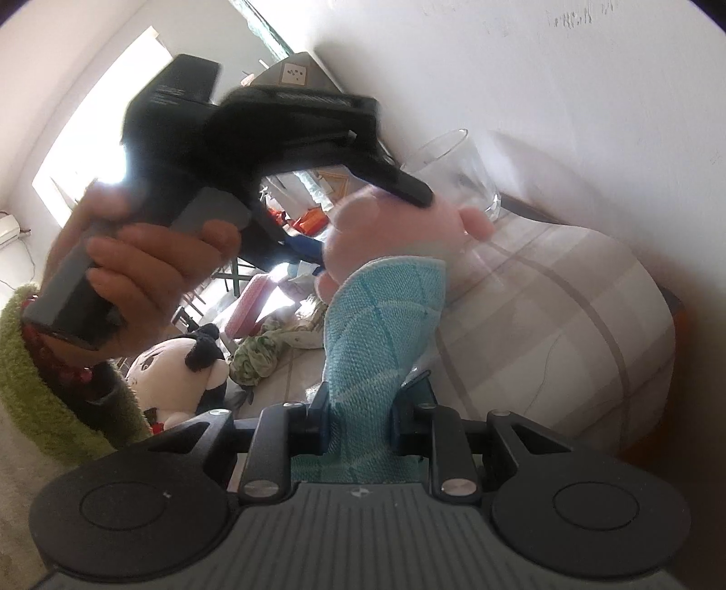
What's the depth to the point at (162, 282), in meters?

0.14

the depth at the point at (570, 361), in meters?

0.13

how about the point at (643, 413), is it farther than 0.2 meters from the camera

No

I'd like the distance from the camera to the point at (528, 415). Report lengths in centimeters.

13

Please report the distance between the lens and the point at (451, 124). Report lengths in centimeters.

32

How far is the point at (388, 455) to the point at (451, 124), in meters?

0.34

